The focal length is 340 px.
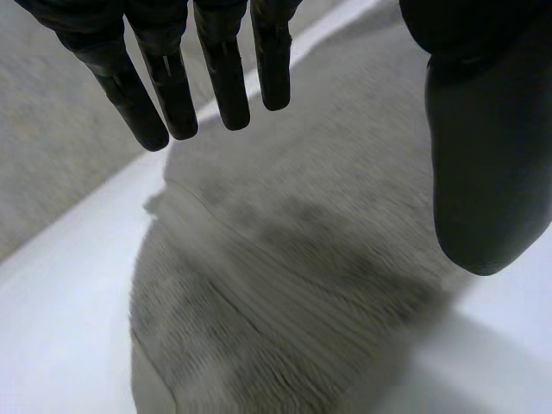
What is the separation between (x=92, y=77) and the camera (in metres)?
0.605

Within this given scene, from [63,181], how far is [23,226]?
105 mm

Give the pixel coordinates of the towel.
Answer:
[285,285]

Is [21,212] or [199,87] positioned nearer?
[21,212]

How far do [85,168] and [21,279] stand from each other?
9.47 inches

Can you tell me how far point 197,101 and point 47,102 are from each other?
0.874ft

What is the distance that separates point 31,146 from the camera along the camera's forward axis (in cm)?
58.4

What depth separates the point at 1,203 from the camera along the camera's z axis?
1.909 ft

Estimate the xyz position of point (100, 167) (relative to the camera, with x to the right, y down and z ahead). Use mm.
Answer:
(-339, -81, 647)

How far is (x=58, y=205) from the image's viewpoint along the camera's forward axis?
62.6 cm

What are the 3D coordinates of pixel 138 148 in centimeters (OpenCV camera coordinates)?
(-27.6, -12.2, 67.4)

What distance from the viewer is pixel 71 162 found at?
0.620m

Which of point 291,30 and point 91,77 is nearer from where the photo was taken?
point 91,77

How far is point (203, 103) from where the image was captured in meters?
0.719

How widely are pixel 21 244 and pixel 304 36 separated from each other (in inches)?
27.59

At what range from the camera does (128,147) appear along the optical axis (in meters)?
0.665

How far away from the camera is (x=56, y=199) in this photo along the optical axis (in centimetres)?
62.2
